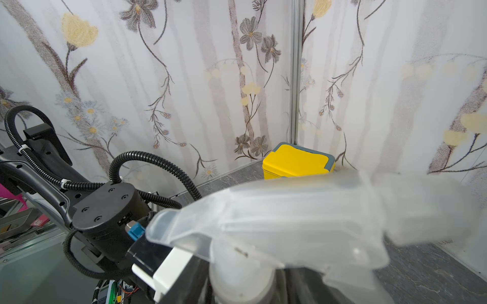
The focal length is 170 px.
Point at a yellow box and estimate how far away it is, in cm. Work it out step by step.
Pixel: (290, 160)
Edges: (263, 161), (331, 155)
Span in pixels = √((331 - 263)² + (161 - 155)²) = 68 px
Physical span ≈ 23.0 cm
Distance from the camera = focal length × physical span / span in pixels = 170 × 23.0 / 68 = 57.5 cm
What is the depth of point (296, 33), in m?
0.700
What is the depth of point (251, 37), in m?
0.655
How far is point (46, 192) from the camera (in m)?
0.254
